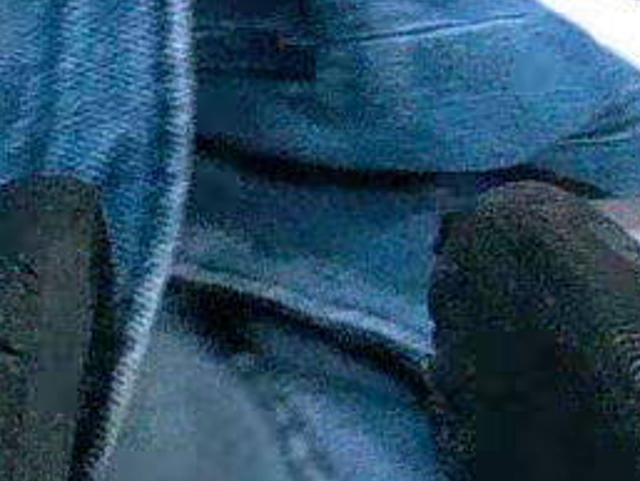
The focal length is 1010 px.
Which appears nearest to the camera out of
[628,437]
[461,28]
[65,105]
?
[628,437]

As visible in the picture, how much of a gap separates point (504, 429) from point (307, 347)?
12.1cm

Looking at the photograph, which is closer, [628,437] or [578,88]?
[628,437]

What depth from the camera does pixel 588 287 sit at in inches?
3.08

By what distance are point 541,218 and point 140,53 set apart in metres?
0.048

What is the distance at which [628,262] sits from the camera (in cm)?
8.2

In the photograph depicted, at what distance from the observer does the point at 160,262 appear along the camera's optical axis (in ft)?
0.329

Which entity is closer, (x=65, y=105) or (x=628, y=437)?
(x=628, y=437)

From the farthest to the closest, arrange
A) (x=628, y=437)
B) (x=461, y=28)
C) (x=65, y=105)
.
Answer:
1. (x=461, y=28)
2. (x=65, y=105)
3. (x=628, y=437)

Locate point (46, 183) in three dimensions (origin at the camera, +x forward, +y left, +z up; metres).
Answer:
(0.089, 0.025, 0.005)

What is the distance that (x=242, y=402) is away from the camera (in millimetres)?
198

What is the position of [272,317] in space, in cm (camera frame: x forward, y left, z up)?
(20.9, 1.0, -1.6)

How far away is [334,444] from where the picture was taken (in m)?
0.198

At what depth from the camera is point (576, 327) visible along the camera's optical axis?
7.6 centimetres

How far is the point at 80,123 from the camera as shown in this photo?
111mm

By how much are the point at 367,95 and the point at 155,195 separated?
0.382ft

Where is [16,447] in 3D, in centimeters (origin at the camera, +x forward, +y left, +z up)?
(6.4, 2.0, -1.3)

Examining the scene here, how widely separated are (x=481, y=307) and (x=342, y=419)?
0.114 meters

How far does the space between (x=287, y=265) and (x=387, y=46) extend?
0.167 feet

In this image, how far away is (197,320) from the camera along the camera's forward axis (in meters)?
0.206

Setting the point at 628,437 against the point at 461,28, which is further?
the point at 461,28

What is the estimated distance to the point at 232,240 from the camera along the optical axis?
211 millimetres
